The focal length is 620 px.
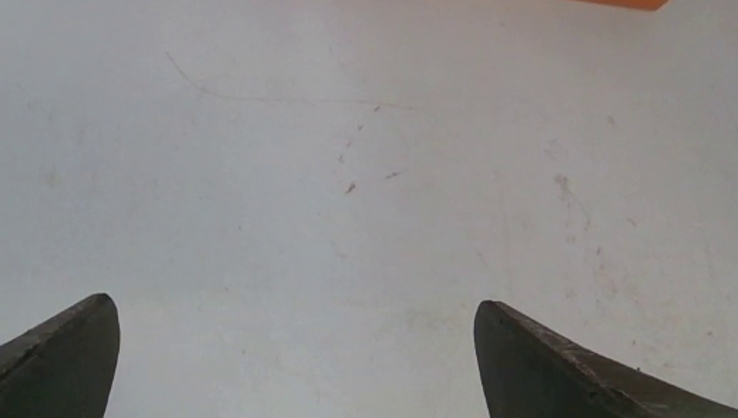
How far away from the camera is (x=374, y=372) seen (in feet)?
1.162

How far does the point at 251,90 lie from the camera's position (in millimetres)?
391

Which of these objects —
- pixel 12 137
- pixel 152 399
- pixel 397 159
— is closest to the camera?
pixel 152 399

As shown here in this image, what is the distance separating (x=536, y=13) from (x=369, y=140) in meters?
0.179

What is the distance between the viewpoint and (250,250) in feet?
1.166

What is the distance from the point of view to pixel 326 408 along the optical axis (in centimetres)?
33.9

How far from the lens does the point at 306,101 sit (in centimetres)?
40.0

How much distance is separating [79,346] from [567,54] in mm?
439

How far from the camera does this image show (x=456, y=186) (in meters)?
0.413

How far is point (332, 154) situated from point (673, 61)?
0.294m

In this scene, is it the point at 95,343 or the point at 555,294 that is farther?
the point at 555,294

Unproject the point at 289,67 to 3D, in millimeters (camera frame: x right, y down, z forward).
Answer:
(-53, -92, 405)

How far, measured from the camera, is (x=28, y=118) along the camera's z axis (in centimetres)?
34.0

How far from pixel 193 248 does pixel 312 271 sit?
70 mm

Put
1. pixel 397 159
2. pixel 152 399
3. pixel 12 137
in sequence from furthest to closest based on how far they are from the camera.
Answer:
1. pixel 397 159
2. pixel 12 137
3. pixel 152 399

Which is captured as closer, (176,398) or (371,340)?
(176,398)

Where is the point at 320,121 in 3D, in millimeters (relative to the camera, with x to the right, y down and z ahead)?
(-32, -55, 398)

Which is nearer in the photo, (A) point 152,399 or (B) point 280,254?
(A) point 152,399

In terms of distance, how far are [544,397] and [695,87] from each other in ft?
1.549

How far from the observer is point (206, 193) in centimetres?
35.9

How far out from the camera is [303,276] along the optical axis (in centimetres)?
36.0

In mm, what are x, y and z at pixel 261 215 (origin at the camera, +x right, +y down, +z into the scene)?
(-65, 4, 365)

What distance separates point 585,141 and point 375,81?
0.157 metres
